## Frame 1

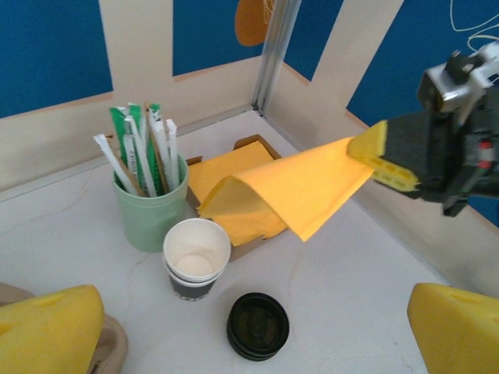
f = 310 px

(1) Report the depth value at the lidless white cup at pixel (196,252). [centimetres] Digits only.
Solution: 48.3
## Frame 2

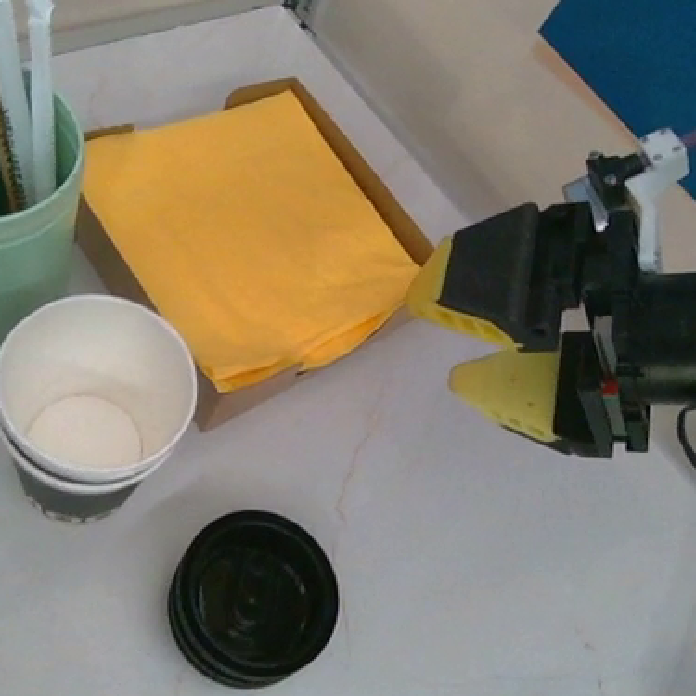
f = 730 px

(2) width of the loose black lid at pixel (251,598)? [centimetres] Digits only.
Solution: 9.3
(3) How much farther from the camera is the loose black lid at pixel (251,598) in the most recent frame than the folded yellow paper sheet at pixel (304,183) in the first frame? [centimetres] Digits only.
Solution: 13.9
